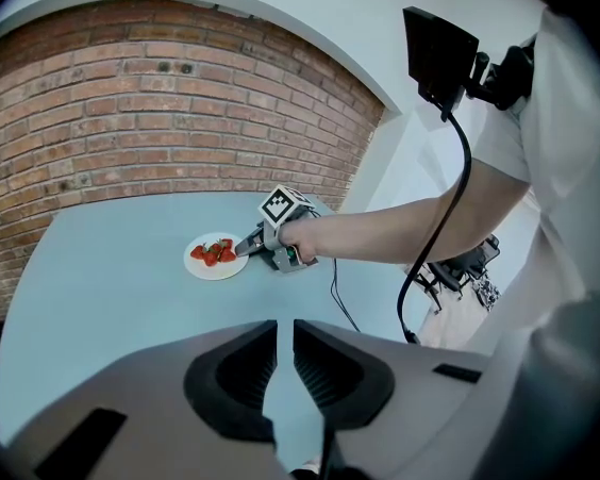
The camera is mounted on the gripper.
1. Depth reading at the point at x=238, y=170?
0.609 meters, roughly.
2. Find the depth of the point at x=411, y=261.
That's 0.229 meters.
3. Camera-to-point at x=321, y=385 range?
Roughly 0.077 meters from the viewpoint.
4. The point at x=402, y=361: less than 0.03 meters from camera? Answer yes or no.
no
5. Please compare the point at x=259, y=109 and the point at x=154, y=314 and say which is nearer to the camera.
The point at x=154, y=314, I think.
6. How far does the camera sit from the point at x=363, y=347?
0.069 meters.
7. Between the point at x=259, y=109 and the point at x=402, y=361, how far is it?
It's about 0.726 meters.
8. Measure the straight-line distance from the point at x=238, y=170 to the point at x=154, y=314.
0.587 meters or so.
